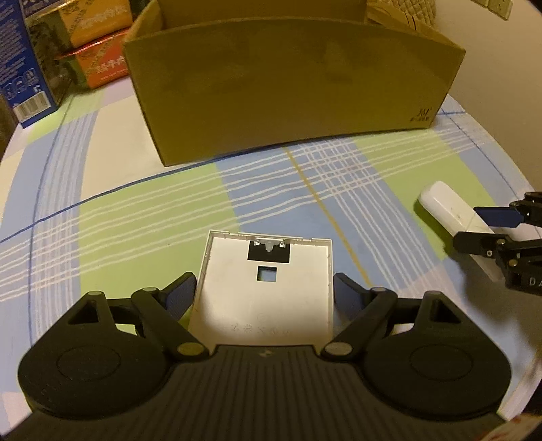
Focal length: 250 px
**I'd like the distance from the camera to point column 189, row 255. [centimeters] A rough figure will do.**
18 centimeters

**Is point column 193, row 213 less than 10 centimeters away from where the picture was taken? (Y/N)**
N

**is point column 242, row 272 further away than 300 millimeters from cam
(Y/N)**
N

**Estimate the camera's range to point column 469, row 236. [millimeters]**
150 millimeters

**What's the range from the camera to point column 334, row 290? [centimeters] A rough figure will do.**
14 centimeters

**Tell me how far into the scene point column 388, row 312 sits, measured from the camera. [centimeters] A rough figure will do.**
8 centimeters

